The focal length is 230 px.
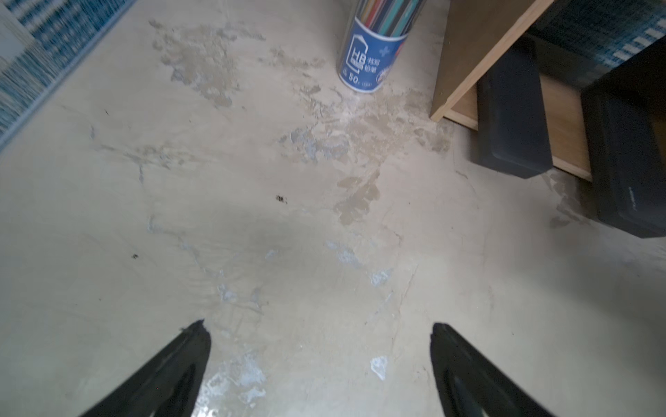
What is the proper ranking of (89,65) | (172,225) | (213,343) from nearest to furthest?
1. (213,343)
2. (172,225)
3. (89,65)

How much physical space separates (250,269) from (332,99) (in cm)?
20.6

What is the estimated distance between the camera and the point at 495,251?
259 mm

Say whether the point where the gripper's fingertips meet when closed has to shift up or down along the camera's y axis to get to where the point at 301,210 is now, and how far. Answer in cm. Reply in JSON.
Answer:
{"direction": "up", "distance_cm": 4.3}

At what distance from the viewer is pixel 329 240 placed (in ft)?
0.762

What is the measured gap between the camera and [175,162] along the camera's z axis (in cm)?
23.0

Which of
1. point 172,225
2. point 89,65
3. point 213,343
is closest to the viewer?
point 213,343

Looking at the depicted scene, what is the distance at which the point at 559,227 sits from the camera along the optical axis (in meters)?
0.285

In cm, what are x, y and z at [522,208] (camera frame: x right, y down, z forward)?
(24.6, 0.7, 28.5)

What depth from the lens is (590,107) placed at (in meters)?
0.324

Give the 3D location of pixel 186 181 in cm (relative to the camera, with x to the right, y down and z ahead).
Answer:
(-13.2, -2.0, 22.7)

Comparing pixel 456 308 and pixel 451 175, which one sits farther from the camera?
pixel 451 175

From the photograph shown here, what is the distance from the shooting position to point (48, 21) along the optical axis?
0.251 meters

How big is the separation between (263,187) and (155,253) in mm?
107

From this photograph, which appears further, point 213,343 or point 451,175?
point 451,175

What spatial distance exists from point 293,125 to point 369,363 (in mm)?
235

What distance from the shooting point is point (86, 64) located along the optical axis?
0.246 meters

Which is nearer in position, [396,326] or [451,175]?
[396,326]

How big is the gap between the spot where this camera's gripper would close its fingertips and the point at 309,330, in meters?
0.122

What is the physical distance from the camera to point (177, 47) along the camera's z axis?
27.2 centimetres

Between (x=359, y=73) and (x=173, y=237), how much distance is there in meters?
0.254

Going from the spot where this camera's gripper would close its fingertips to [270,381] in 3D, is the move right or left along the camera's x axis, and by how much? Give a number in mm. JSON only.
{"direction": "left", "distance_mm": 42}

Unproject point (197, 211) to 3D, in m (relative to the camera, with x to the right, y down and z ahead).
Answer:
(-0.118, 0.008, 0.220)

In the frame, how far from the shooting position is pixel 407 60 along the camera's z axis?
33.2 centimetres

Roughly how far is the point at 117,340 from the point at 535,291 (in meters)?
0.397

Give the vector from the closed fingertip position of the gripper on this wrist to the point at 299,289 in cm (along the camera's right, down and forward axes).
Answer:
(-2.2, 2.4, 11.8)

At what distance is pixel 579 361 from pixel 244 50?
48.6cm
